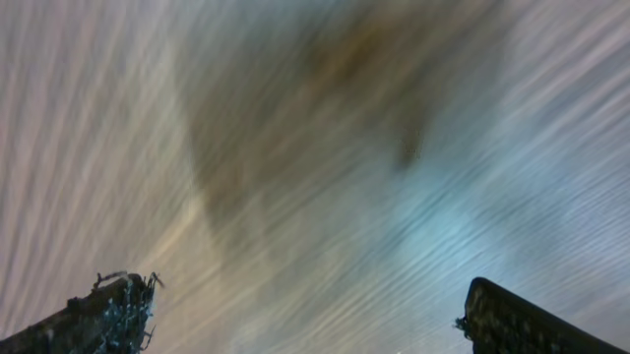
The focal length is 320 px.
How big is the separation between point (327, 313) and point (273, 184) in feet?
0.266

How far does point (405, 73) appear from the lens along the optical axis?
0.110m

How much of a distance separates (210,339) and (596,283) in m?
0.202

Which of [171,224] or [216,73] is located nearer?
[216,73]

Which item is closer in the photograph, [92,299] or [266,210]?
[92,299]

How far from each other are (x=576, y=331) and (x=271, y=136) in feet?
0.344

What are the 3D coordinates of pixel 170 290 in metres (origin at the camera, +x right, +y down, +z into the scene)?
(-0.078, 0.064, 0.176)

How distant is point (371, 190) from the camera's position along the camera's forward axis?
0.435 ft

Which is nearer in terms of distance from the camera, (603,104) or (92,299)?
(92,299)

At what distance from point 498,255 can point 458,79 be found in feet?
0.268

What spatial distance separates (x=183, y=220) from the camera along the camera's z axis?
152 mm

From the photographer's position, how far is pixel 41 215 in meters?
0.161

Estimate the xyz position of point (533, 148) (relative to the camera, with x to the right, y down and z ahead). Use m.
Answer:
(0.081, -0.010, 0.117)

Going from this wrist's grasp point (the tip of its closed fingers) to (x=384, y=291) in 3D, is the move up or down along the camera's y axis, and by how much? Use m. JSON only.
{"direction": "down", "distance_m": 0.023}

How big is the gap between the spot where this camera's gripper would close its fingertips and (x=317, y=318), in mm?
89

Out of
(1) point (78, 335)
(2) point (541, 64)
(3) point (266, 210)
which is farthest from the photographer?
(3) point (266, 210)

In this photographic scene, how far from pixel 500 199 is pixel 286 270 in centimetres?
10.1

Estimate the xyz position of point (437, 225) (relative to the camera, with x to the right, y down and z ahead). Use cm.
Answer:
(5.4, 2.2, 13.7)

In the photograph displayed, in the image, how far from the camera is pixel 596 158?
11.6 centimetres

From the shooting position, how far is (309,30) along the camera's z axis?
0.353 feet

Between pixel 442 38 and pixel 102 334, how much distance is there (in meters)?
0.126

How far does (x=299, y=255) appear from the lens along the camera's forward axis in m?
0.153

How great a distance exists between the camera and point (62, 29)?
117 millimetres

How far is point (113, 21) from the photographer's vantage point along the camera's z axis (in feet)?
0.371

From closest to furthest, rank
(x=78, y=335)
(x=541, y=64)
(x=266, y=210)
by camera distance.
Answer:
(x=78, y=335) < (x=541, y=64) < (x=266, y=210)

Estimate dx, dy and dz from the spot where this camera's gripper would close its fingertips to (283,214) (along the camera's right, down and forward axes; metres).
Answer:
(-0.013, -0.017, 0.049)

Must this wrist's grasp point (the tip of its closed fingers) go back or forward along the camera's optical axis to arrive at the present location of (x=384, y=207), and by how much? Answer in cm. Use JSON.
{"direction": "forward", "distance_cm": 4.1}
